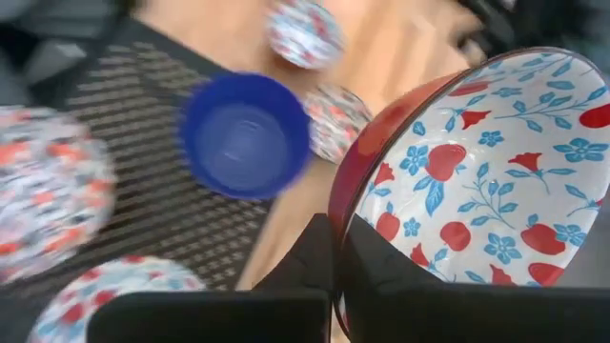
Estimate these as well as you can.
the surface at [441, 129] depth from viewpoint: 14.2 cm
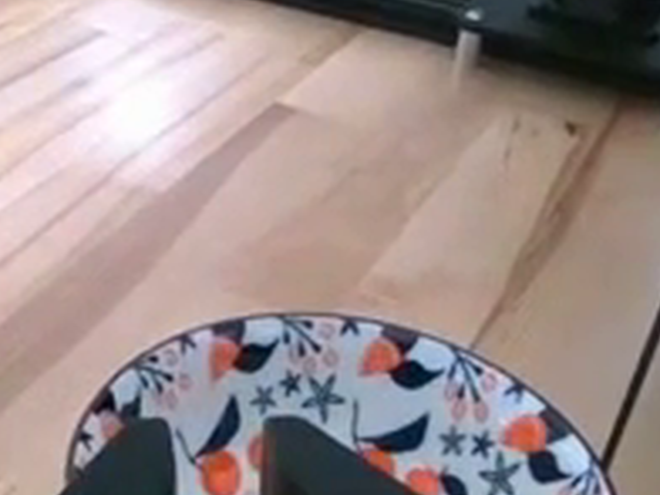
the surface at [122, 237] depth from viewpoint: 41.3 cm
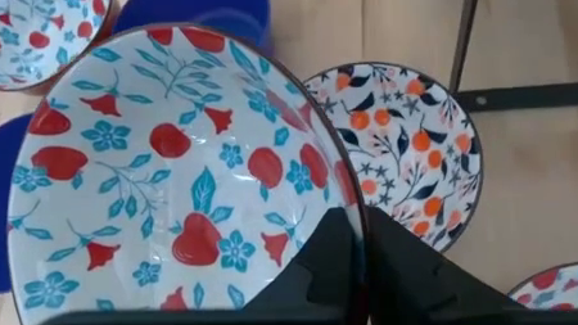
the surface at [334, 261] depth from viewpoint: 7.5 cm
